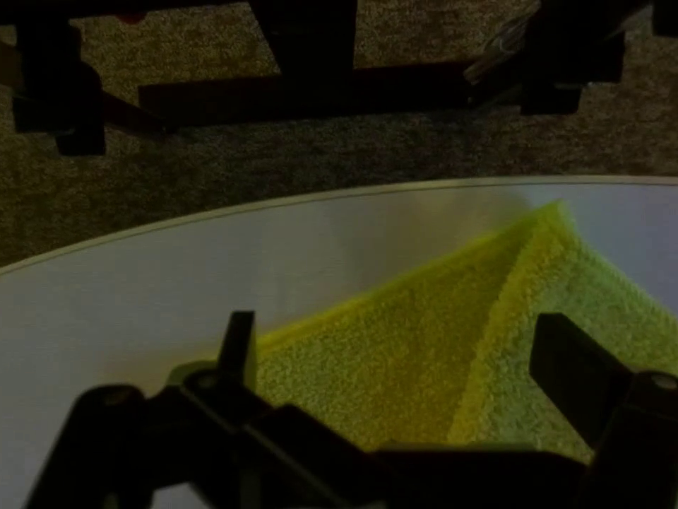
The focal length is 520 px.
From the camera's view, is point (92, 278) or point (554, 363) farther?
point (92, 278)

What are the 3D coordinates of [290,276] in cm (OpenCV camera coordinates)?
(-1.8, 0.8, 19.2)

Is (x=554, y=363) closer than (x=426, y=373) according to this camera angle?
Yes

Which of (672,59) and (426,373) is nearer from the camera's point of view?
(426,373)

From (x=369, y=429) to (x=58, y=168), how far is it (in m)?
0.825

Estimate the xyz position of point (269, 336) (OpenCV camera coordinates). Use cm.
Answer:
(-2.6, 3.1, 19.4)

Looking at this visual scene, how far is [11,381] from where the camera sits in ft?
0.655

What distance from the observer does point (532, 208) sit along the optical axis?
18.7 centimetres

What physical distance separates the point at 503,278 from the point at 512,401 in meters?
0.045

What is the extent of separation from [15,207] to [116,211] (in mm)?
183

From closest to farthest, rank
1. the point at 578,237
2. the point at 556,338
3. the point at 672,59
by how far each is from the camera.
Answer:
the point at 556,338 → the point at 578,237 → the point at 672,59

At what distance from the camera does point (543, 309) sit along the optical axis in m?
0.188

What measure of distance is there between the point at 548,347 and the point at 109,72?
0.853 meters

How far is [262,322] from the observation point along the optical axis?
195mm

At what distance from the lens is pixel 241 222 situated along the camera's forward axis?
18.8 centimetres

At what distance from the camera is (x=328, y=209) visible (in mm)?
188

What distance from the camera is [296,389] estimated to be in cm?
19.6

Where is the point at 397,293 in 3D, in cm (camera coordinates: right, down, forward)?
(2.1, 1.4, 19.1)

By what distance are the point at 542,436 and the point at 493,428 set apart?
0.018m

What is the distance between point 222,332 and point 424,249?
8.2 centimetres

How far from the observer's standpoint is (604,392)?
5.11 inches

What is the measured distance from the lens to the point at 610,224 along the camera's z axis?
0.616 feet

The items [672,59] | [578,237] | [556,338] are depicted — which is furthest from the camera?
[672,59]
